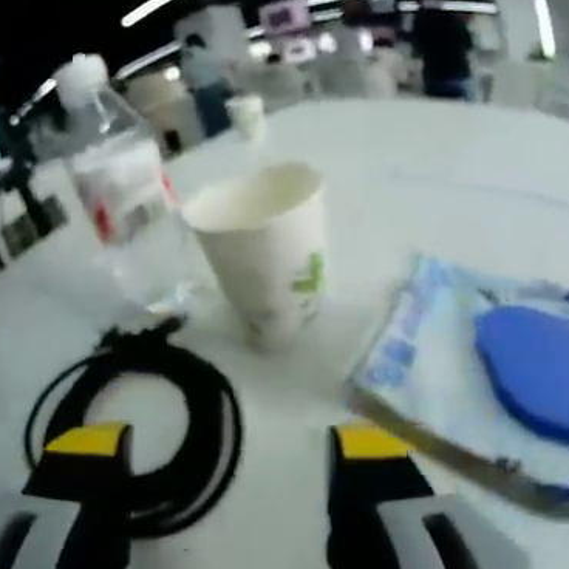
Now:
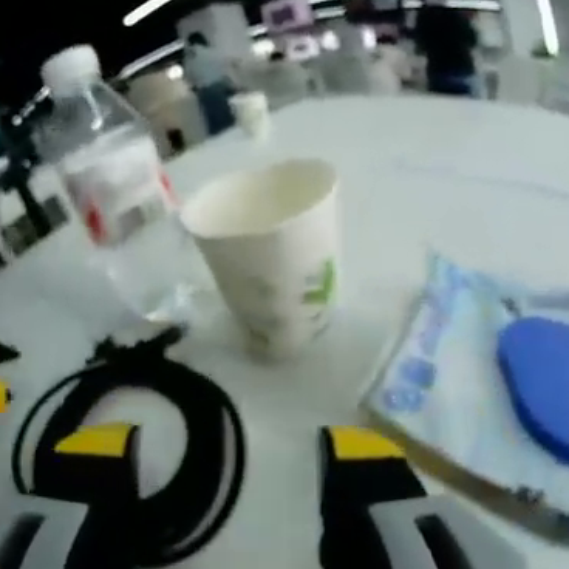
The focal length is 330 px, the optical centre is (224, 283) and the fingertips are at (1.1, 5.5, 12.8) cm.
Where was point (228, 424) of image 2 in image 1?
[226, 405]
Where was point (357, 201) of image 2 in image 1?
[351, 205]
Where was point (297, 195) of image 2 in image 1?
[288, 196]
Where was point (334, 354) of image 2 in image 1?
[323, 340]
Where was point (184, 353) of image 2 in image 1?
[186, 339]
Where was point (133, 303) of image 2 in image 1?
[137, 298]
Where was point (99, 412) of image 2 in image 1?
[105, 396]
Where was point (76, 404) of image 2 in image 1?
[84, 389]
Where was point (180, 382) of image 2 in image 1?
[182, 367]
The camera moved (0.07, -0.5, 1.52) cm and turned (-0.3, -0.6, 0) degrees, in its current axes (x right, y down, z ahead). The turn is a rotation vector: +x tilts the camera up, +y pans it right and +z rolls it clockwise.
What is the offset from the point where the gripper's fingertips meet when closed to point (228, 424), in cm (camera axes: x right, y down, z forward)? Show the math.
Same point in image 1: (226, 405)
Lens distortion: too large to triangulate
Estimated depth ≈ 13.7 cm
Right of the camera ≈ 0.2 cm
Down from the camera ≈ 6.3 cm
From the fingertips = (right, down, depth) − fingertips = (0.2, 6.3, 13.7) − (1.1, 5.5, 12.8) = (-0.9, 0.8, 0.9) cm
Between the fingers? maybe
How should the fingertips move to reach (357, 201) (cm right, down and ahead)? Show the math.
Same point in image 1: (351, 205)
Lens distortion: too large to triangulate
Estimated depth ≈ 27.2 cm
Right of the camera ≈ 12.0 cm
Down from the camera ≈ -7.3 cm
From the fingertips = (right, down, depth) − fingertips = (12.0, -7.3, 27.2) − (1.1, 5.5, 12.8) = (10.9, -12.8, 14.4) cm
Between the fingers? no
